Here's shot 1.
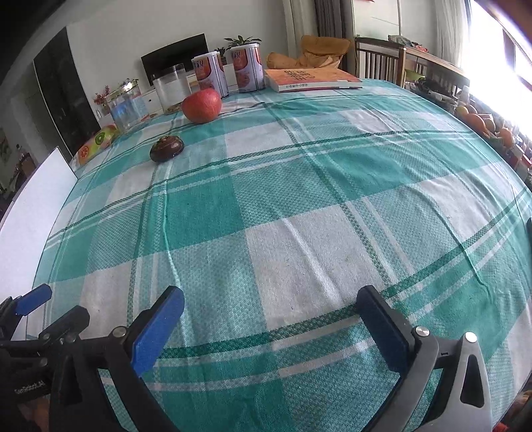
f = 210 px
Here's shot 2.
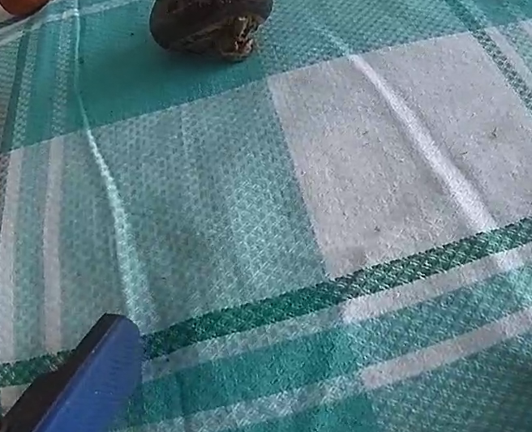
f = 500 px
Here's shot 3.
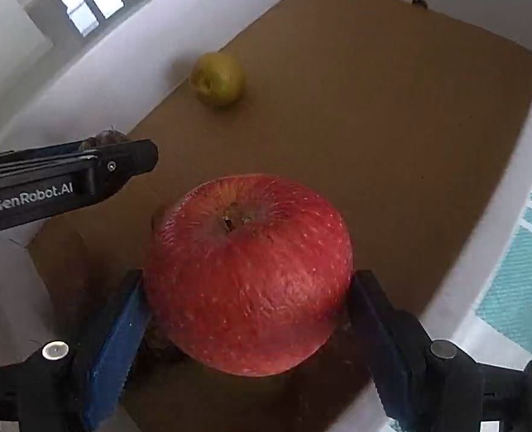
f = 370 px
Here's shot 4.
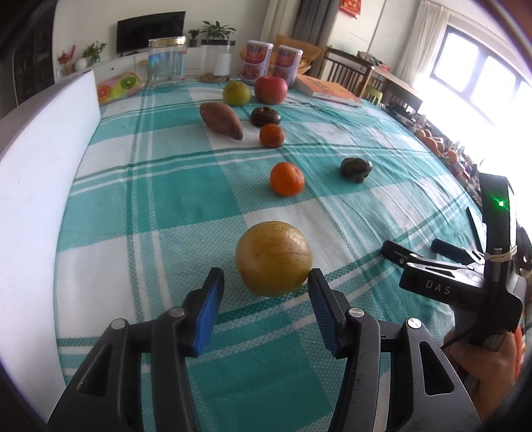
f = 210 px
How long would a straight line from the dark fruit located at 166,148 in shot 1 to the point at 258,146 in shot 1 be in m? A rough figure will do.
0.12 meters
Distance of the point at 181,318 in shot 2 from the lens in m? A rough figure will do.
0.12 meters
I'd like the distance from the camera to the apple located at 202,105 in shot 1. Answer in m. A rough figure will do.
0.27 meters
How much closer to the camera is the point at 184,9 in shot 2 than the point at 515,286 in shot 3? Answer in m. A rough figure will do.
0.04 meters
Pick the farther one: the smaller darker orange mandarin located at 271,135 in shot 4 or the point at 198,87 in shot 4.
The point at 198,87 in shot 4
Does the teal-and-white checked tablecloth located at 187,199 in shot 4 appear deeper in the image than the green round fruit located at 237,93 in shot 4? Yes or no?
No
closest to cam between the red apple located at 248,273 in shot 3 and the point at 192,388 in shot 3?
The red apple located at 248,273 in shot 3
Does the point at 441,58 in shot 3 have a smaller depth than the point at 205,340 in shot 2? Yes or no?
No
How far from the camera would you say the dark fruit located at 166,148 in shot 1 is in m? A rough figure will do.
0.22 meters
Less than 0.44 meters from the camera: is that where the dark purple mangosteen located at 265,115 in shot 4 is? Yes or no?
Yes
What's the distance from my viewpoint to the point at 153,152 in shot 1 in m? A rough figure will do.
0.23 meters
